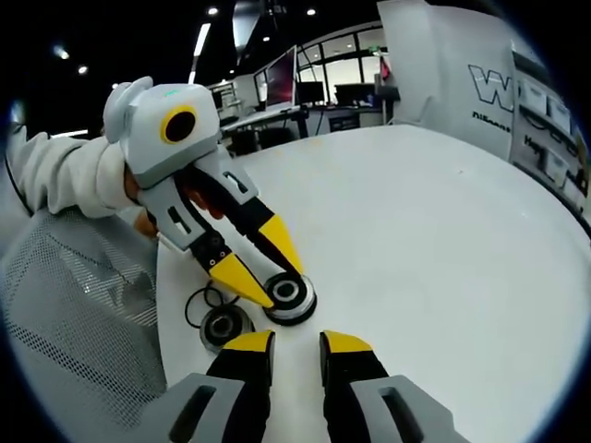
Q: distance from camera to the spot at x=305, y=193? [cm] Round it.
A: 29cm
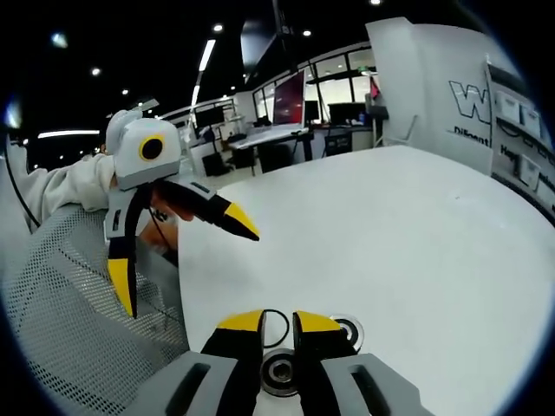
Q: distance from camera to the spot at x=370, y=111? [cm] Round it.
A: 170cm
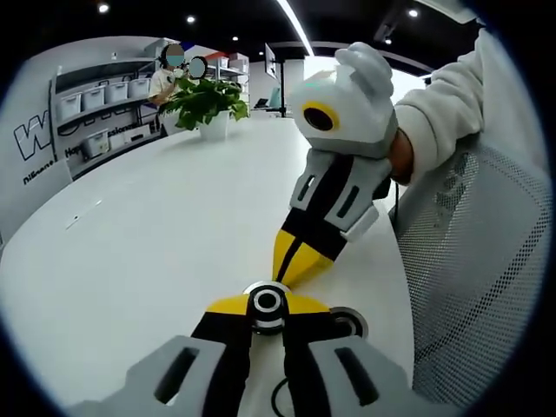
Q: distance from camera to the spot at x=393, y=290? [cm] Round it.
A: 14cm
